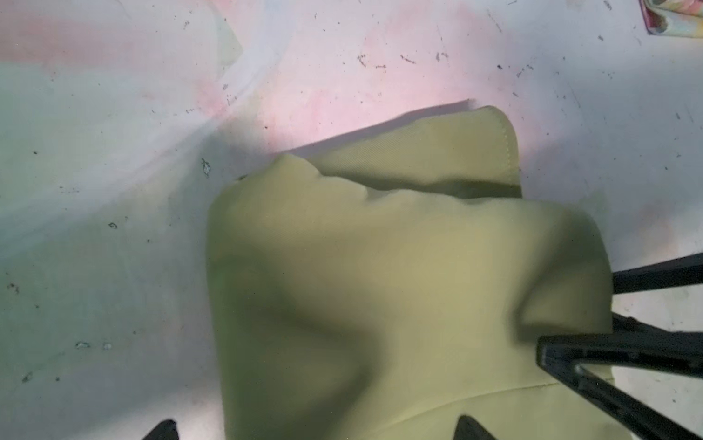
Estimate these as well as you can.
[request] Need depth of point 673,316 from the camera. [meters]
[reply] It's about 0.254 m away.
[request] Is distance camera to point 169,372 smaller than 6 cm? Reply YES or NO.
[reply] NO
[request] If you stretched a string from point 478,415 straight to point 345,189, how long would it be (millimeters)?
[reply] My estimate is 124 mm.
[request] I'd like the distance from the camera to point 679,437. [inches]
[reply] I'd estimate 3.9 in.
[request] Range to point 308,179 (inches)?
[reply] The camera is 5.7 in from point 308,179.
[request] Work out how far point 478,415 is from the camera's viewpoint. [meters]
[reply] Around 0.158 m.
